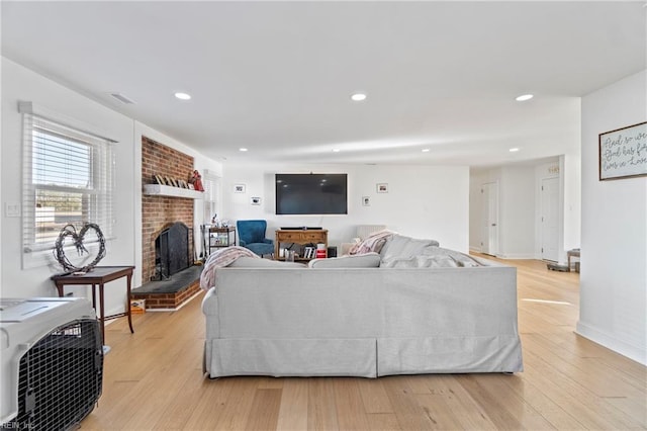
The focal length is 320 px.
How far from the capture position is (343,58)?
2160mm

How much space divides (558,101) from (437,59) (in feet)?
5.83

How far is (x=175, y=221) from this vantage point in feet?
15.8

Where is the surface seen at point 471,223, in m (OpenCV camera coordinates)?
(4.19, 0.21, 8.98)

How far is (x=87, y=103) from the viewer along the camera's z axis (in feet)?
9.83

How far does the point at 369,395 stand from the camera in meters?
1.99

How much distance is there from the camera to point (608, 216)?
2.77 metres

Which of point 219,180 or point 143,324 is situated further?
point 219,180

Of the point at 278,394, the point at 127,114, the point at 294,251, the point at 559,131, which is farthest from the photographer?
the point at 294,251

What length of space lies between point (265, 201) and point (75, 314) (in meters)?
5.55

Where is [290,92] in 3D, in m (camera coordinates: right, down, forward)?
(-0.29, -1.09, 2.81)

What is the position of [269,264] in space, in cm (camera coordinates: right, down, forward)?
(-40, 36, 235)

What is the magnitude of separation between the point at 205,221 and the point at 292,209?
69.5 inches

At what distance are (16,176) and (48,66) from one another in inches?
33.0

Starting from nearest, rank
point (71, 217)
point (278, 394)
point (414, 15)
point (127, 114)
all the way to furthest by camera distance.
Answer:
point (414, 15)
point (278, 394)
point (71, 217)
point (127, 114)

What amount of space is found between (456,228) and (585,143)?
461 cm

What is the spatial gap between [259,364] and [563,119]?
421cm

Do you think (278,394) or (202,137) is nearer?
(278,394)

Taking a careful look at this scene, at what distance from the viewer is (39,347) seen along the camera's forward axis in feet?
4.64

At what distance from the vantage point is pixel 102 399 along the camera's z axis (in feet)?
6.44

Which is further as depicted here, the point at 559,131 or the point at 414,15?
the point at 559,131

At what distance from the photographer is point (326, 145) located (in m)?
5.06

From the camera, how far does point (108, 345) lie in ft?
9.04
